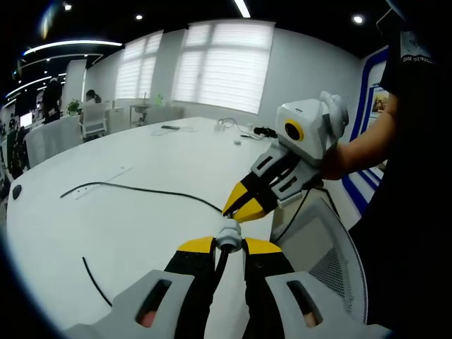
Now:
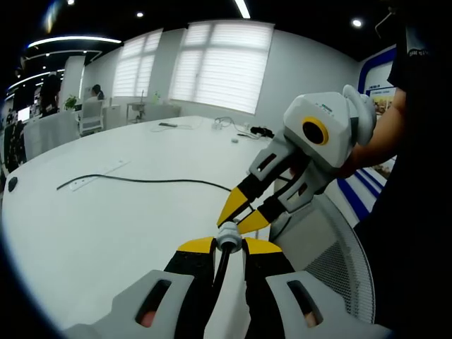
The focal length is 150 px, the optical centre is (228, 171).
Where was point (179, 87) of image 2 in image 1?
[182, 89]
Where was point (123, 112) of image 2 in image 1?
[126, 114]
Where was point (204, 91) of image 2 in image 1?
[207, 92]
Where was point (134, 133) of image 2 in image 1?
[136, 137]
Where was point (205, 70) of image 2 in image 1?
[207, 70]
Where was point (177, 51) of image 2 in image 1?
[178, 52]
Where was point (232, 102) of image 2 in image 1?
[235, 102]
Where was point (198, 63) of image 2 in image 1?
[199, 64]
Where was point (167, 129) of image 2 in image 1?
[169, 132]
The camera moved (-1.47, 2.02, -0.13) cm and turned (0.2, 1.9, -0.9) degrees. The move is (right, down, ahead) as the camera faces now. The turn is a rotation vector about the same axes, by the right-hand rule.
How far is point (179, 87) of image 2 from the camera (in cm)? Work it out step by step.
Match in image 1: (182, 89)
Lens distortion: too large to triangulate
Estimated depth ≈ 255.1 cm
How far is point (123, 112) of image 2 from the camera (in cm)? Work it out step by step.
Match in image 1: (126, 114)
Lens distortion: too large to triangulate
Estimated depth ≈ 297.6 cm
